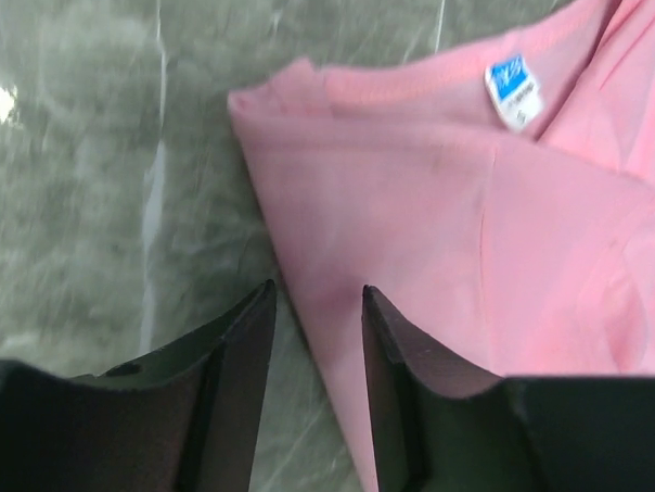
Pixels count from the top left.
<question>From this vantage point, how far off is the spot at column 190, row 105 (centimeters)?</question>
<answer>about 13 centimeters</answer>
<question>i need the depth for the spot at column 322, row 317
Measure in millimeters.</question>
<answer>about 164 millimeters</answer>
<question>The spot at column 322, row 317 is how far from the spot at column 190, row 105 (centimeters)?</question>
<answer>about 9 centimeters</answer>
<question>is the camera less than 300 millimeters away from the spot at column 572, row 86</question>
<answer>yes</answer>
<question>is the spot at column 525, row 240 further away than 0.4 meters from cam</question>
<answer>no</answer>
